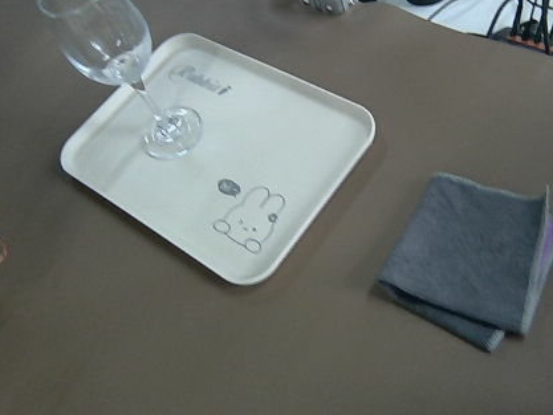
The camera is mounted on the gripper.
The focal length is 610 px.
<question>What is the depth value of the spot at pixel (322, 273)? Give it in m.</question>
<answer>0.578 metres</answer>
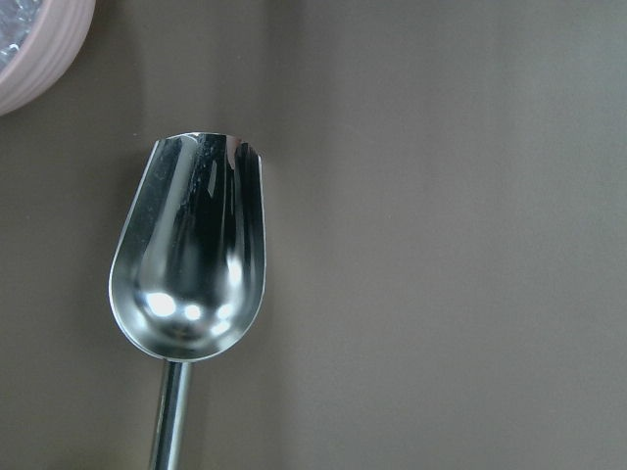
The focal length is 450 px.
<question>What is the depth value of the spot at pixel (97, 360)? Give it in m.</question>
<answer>0.337 metres</answer>
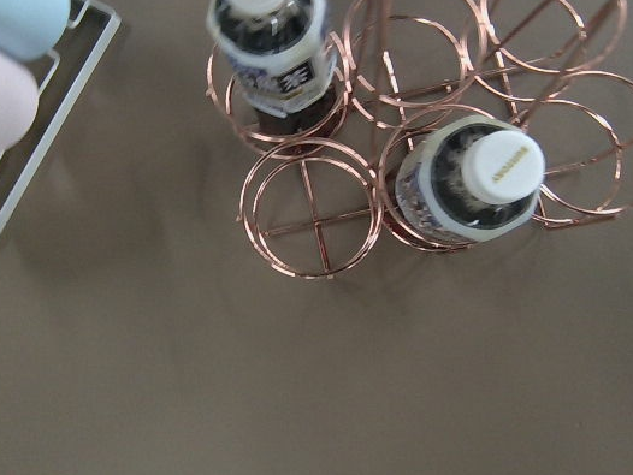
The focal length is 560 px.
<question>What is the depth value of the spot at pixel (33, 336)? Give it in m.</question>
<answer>0.468 metres</answer>
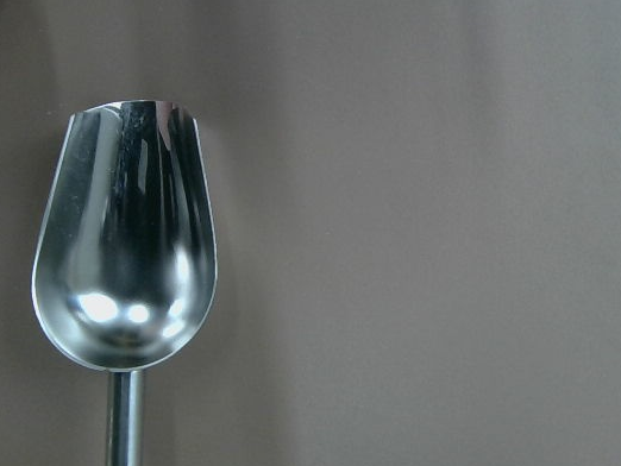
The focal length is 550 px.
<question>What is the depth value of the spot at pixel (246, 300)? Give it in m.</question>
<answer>0.341 metres</answer>
